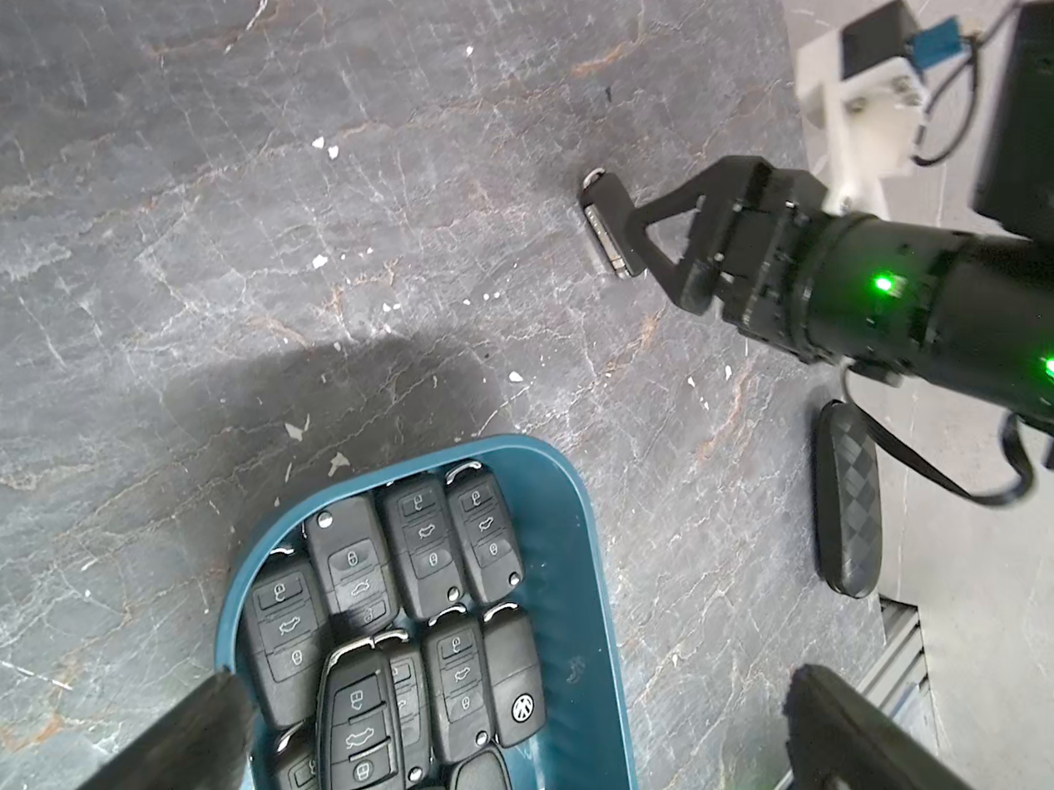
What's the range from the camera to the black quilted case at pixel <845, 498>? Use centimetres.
48.7 centimetres
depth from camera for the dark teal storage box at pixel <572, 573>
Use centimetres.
28.2 centimetres
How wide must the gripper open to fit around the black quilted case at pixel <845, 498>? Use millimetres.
58 millimetres
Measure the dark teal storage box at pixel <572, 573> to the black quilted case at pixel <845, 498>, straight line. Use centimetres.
32.9 centimetres
